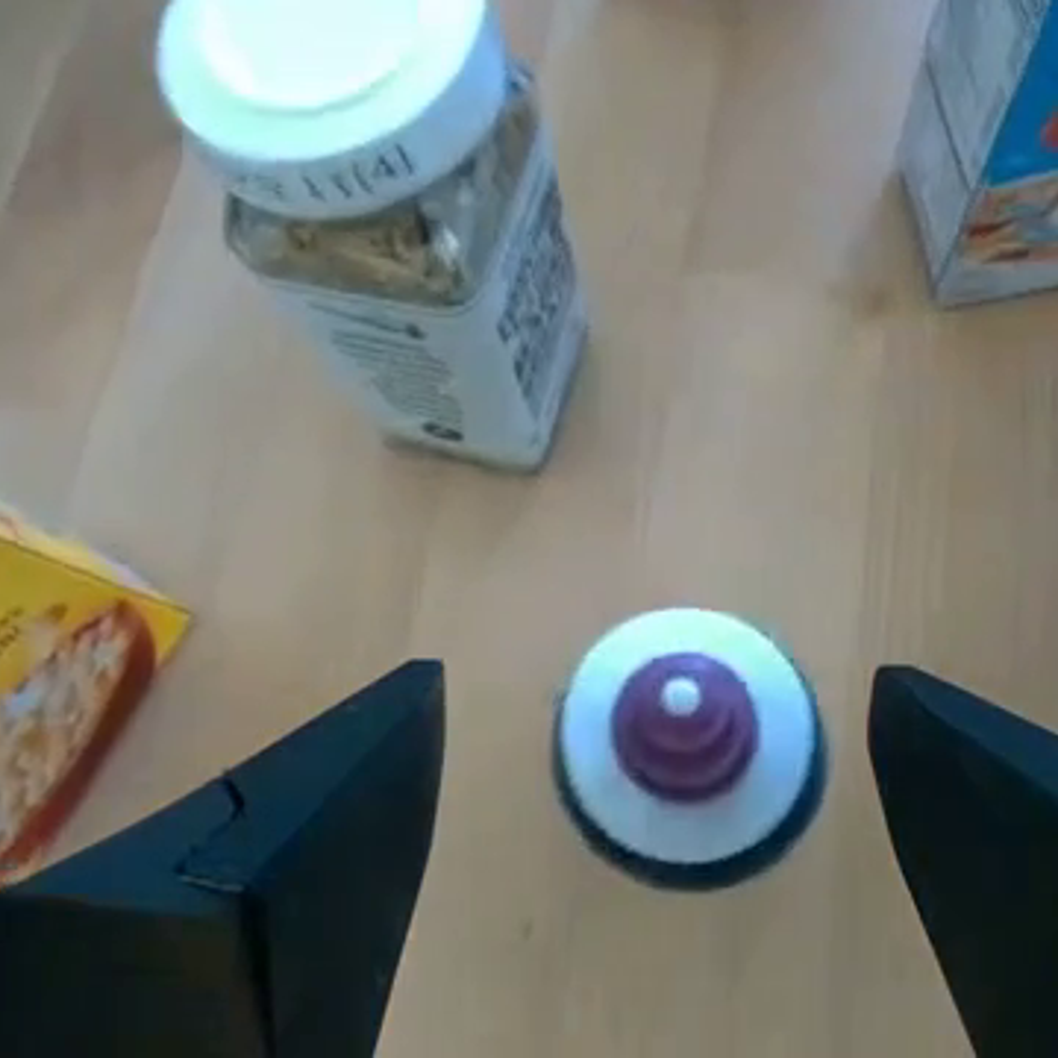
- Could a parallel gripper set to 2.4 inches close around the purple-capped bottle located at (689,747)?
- Yep.
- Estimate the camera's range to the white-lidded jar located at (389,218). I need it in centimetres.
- The white-lidded jar located at (389,218) has a depth from the camera of 13.4 centimetres.
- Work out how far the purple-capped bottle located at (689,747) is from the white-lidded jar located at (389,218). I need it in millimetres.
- Measured in 3D, the distance from the purple-capped bottle located at (689,747) to the white-lidded jar located at (389,218) is 86 millimetres.
